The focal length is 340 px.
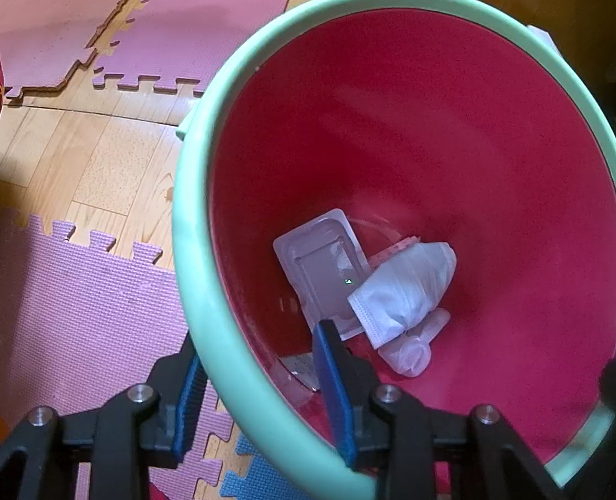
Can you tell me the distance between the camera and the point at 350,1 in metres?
0.134

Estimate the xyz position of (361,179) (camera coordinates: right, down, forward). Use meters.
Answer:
(0.051, -0.066, 0.315)

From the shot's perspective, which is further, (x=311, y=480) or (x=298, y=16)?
(x=298, y=16)

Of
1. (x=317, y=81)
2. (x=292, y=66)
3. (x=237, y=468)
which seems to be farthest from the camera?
(x=237, y=468)

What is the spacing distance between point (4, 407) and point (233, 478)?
0.299m

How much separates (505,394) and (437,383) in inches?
3.31

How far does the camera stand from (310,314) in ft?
1.015

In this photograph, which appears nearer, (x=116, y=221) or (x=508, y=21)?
(x=508, y=21)

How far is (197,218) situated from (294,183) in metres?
0.194

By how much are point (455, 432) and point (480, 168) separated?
0.229 metres

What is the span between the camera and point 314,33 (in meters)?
0.140

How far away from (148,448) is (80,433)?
0.066 ft

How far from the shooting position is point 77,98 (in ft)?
1.180

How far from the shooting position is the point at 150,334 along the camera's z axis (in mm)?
315

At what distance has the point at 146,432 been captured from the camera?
0.067 meters

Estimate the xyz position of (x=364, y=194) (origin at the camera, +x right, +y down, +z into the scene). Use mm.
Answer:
(57, -55, 333)

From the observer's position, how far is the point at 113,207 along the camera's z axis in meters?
0.338

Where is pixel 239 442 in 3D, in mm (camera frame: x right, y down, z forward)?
(-65, 200, 305)

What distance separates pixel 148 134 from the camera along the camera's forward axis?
0.362m

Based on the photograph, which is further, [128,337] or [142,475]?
[128,337]

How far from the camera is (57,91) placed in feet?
1.176

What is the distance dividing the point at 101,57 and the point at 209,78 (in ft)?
0.621

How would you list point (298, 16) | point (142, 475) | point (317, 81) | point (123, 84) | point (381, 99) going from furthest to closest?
point (123, 84), point (381, 99), point (317, 81), point (298, 16), point (142, 475)
